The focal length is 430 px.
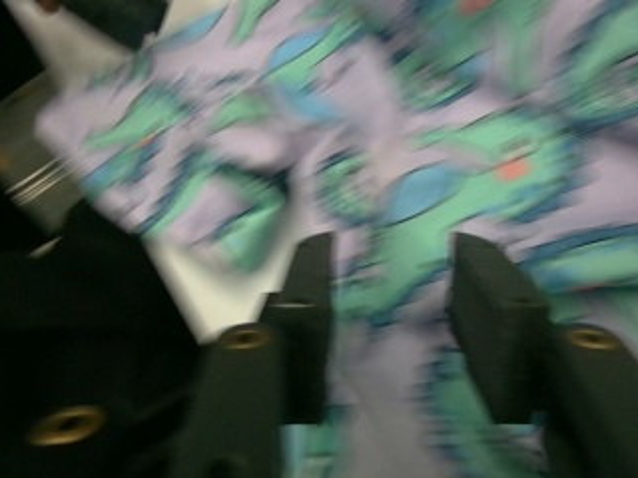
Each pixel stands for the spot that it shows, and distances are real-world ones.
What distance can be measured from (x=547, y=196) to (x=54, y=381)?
0.705 ft

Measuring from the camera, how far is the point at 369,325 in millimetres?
136

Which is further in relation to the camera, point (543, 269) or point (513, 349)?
point (543, 269)

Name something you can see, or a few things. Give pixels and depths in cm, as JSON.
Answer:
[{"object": "fabric", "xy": [493, 150], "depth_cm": 14.9}]

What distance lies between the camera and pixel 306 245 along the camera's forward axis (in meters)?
0.099

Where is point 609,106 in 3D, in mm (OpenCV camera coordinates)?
(96, -44, 135)

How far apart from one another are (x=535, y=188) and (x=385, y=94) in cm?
7.1

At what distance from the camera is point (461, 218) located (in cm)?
14.3

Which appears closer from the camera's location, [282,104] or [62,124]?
[282,104]

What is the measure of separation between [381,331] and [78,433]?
9.1 cm

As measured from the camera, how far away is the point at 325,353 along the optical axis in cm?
7.5

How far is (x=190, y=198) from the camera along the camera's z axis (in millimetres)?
174

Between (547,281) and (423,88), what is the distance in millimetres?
98

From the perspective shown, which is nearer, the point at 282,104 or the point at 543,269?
the point at 543,269

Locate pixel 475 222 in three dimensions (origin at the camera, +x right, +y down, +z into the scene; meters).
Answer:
(0.053, -0.006, 0.141)

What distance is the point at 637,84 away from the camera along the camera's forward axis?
5.17 inches

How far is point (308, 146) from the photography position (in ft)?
0.566

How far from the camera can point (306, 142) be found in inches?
6.84
